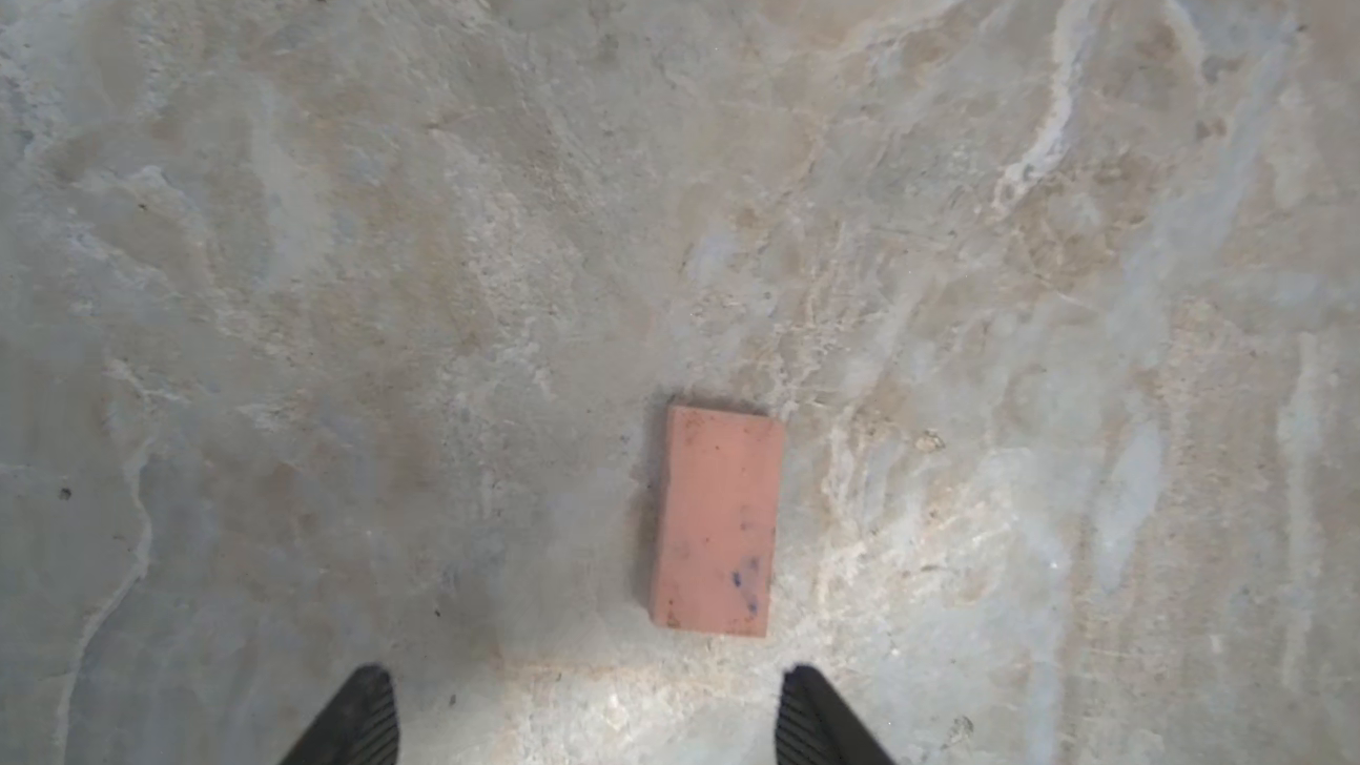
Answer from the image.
Where along the depth axis is the salmon-pink eraser at pixel [719, 521], counting from the camera?
Answer:
roughly 15.2 centimetres
How wide is the salmon-pink eraser at pixel [719, 521] where the fingers would close on it?
Answer:
roughly 2.6 centimetres
